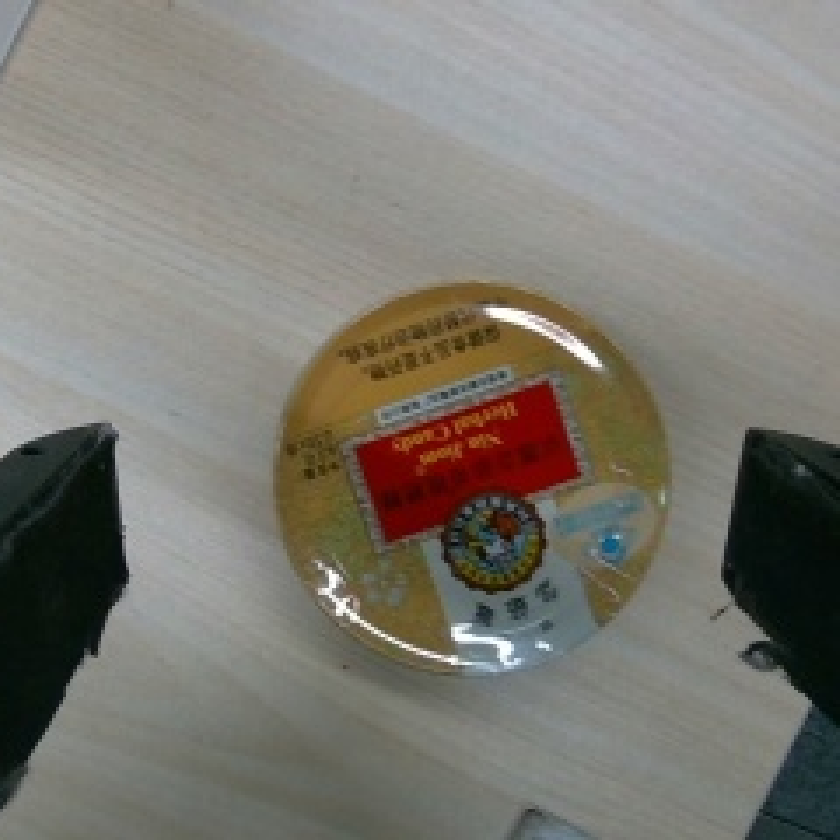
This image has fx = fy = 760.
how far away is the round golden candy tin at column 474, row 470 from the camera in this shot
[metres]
Approximately 0.135m
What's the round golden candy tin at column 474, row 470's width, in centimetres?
Approximately 6.9cm
